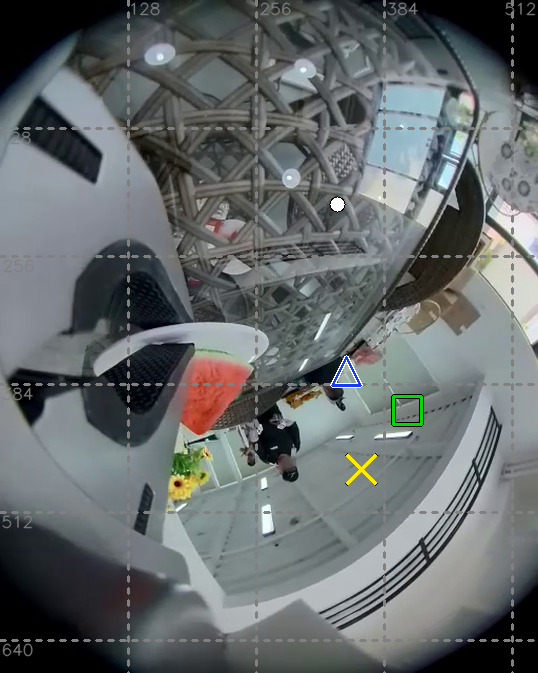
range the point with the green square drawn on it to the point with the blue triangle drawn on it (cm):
224
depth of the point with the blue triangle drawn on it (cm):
486
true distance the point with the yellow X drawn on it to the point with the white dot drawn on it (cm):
419
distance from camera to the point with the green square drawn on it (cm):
351
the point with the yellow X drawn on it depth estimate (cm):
250
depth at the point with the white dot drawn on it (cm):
10
